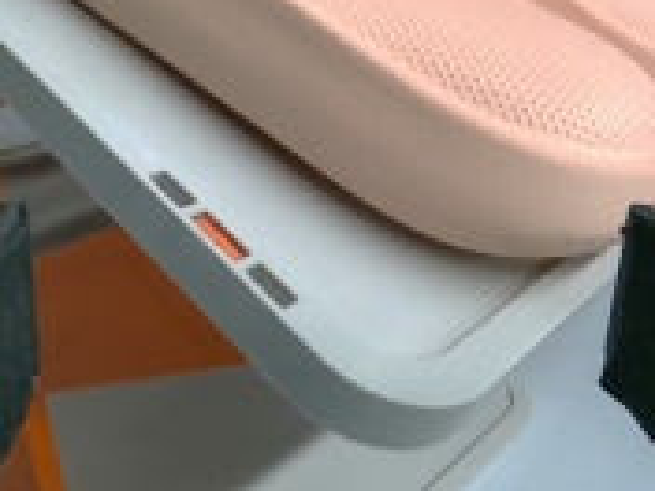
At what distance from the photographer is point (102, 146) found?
148mm

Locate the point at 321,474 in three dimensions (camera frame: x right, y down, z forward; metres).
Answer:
(-0.003, 0.087, 0.315)

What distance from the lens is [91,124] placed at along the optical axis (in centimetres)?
14.9

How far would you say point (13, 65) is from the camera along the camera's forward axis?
15.9 centimetres

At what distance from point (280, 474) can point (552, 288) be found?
6.82 inches

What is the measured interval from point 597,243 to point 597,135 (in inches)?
0.80

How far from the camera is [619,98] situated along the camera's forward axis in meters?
0.163

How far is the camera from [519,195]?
150 mm

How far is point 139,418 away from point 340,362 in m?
0.191

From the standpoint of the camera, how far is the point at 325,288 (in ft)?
0.478

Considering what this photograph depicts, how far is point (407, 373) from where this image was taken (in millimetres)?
134

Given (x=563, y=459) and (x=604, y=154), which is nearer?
(x=604, y=154)

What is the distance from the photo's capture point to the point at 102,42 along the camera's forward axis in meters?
0.177

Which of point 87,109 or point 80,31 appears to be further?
point 80,31

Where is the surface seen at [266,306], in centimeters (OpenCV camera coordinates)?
(-1.0, 1.0, 13.4)

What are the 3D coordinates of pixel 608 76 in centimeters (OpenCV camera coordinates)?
(5.6, -3.4, 16.6)

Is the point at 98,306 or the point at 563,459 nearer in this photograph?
the point at 98,306

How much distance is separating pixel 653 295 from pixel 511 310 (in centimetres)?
6.3

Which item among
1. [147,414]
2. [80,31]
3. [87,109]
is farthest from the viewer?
[147,414]

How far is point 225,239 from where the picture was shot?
0.142 m

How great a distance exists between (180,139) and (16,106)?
0.115 feet

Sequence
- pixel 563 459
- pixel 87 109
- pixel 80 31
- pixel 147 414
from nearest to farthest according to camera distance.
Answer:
pixel 87 109, pixel 80 31, pixel 147 414, pixel 563 459

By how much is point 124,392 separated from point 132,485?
3.9 cm
